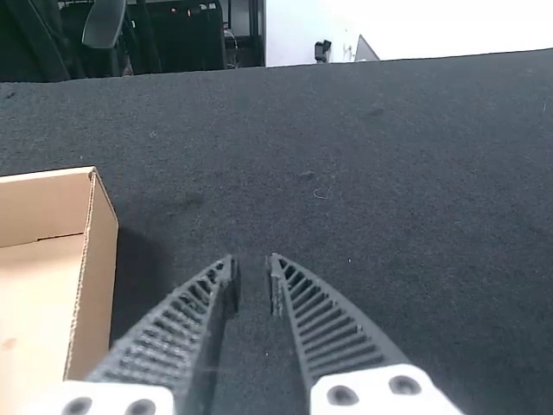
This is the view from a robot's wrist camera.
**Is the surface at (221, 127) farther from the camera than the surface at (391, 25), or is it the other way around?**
the surface at (391, 25)

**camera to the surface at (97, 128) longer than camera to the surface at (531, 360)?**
yes

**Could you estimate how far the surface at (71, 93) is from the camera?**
0.360 m

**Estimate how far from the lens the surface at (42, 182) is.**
0.226 m

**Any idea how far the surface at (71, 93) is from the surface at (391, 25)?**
0.934 m

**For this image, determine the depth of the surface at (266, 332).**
0.207 m

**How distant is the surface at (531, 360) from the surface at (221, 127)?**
0.257 m

